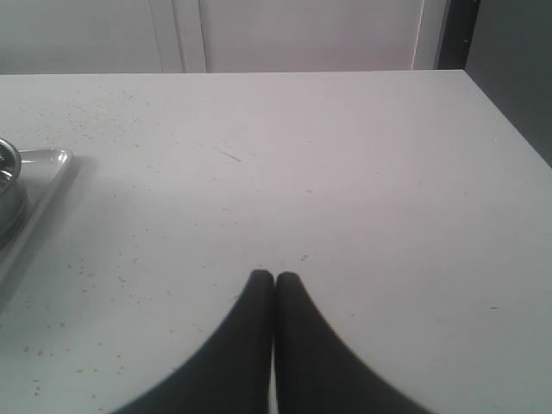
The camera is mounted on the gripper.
Q: distance between the surface at (x=413, y=157) and the surface at (x=148, y=235) in mm? Roughly is fine. Approximately 300 millimeters.
From where the camera sits, does the surface at (x=453, y=358) lie nearer than the surface at (x=148, y=235)? Yes.
What depth does the camera see the surface at (x=313, y=365) at in mm? Roughly is fine. Approximately 72 millimeters.
How far away does the surface at (x=30, y=376) sit from the point where this was shot in mm? Roughly is fine. Approximately 285 millimeters.
How much distance lies between the surface at (x=406, y=50) and the surface at (x=30, y=376), point to point in mm? Roughly is fine. Approximately 791 millimeters.
How much more distant than the surface at (x=413, y=157) is the surface at (x=406, y=50) in mm? Roughly is fine. Approximately 345 millimeters.
